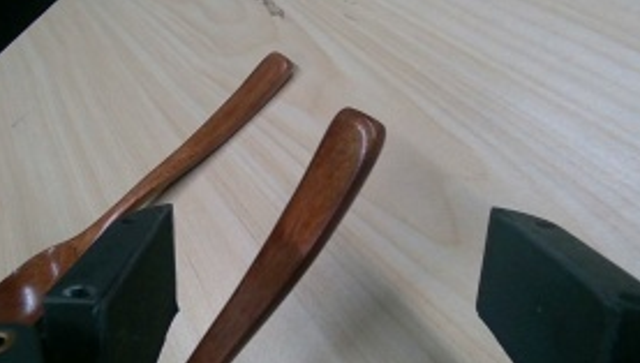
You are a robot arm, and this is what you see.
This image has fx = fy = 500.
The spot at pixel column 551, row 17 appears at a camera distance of 18.0 centimeters.
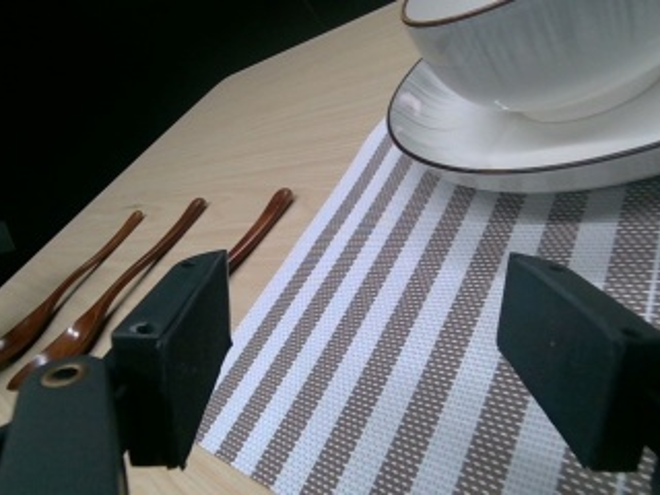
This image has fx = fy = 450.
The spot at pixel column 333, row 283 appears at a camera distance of 20.5 centimeters.
